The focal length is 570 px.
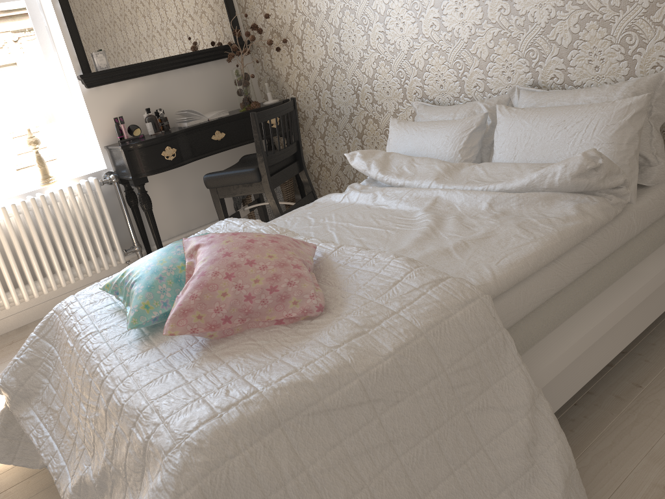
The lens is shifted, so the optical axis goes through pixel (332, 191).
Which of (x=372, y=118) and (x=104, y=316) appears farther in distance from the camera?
(x=372, y=118)

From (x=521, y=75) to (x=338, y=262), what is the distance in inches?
48.7

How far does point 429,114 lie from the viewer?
2512mm

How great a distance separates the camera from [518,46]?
223 cm

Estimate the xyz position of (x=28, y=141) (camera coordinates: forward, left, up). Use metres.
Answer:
(3.19, 1.69, 0.28)

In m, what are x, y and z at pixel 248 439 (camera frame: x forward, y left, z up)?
(0.95, 0.14, -0.41)

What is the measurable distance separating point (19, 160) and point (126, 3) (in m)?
1.11

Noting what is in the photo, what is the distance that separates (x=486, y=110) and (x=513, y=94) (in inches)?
4.7

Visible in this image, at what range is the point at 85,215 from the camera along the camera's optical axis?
10.6ft

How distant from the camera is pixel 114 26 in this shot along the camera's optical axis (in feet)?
11.0

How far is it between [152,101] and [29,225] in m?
1.01

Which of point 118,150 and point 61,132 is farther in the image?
point 61,132

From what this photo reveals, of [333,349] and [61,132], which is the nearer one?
[333,349]

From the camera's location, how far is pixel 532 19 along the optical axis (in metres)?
2.15

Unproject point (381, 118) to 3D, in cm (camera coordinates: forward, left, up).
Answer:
(302, -26, 39)

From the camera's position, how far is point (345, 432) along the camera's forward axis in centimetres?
101

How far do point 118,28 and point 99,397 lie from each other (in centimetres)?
265

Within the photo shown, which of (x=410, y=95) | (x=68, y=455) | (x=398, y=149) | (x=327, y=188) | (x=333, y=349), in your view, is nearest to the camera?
(x=333, y=349)

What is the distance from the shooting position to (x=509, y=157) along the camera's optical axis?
198 centimetres

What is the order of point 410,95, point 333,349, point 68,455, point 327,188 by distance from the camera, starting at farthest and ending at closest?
point 327,188 → point 410,95 → point 68,455 → point 333,349

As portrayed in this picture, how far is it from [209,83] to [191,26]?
36 centimetres

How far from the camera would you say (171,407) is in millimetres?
1040

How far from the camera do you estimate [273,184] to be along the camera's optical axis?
2937 millimetres
